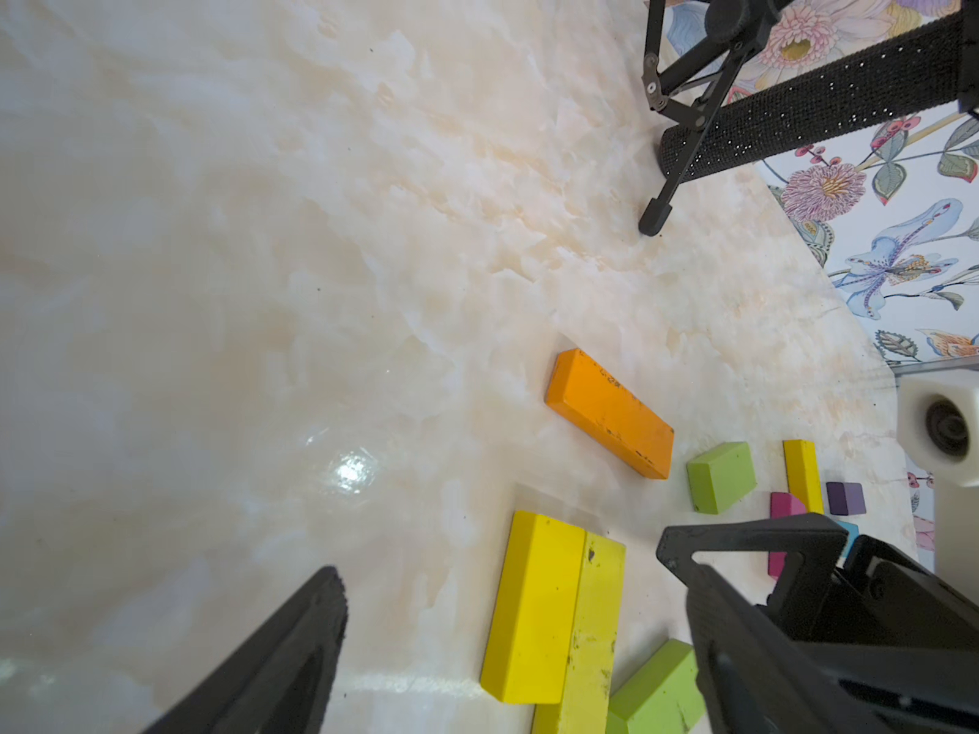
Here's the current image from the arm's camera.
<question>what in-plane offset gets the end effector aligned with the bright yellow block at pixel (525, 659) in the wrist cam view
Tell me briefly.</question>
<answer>0.1 in right and 2.9 in down, then it's aligned.</answer>
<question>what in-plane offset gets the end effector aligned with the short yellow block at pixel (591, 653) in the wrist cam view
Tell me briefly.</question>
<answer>1.2 in right and 3.6 in down, then it's aligned.</answer>
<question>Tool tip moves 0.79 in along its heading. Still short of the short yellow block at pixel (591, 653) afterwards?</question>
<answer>Yes.</answer>
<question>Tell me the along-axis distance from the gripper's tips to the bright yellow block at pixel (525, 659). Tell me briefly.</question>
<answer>About 1.0 in along the axis.</answer>
